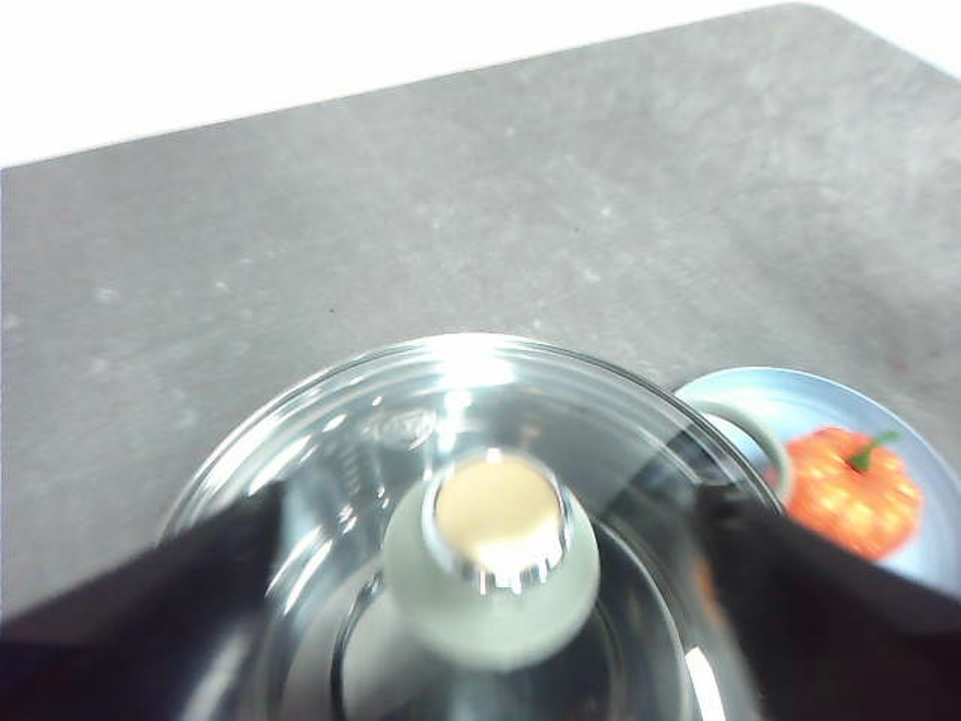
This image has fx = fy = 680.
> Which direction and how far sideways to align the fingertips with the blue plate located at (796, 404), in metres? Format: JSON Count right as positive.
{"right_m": 0.210}
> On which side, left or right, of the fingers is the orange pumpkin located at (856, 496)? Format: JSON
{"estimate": "right"}
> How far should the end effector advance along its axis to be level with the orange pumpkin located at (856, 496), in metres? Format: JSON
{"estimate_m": 0.209}
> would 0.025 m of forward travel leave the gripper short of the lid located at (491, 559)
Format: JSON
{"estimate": true}
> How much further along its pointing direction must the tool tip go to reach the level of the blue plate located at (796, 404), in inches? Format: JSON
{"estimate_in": 12.4}
